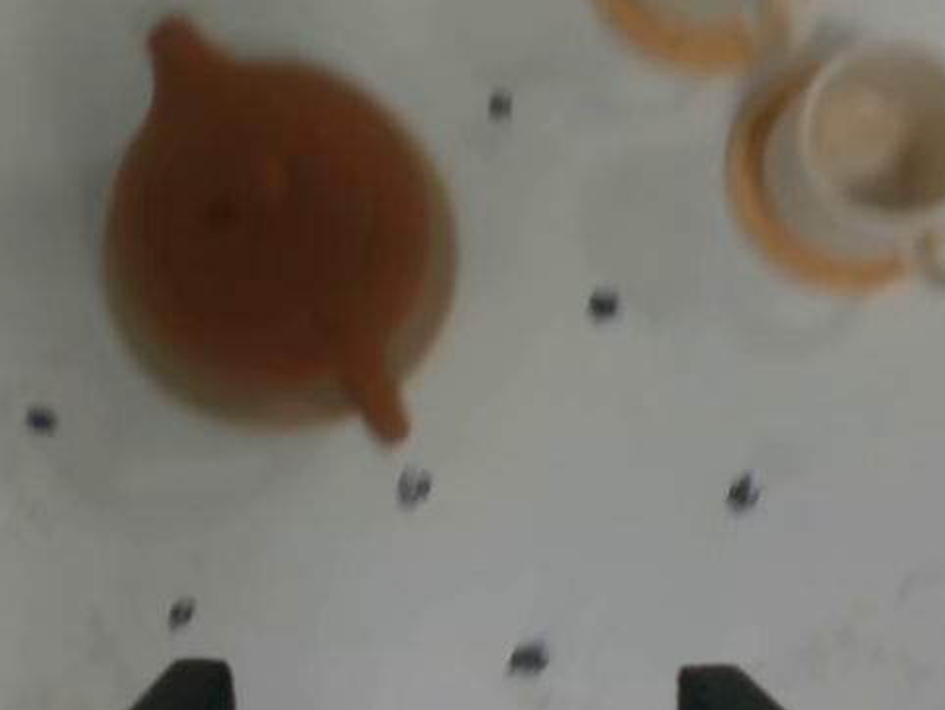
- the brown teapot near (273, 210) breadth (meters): 0.084
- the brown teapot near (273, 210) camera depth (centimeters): 29.9
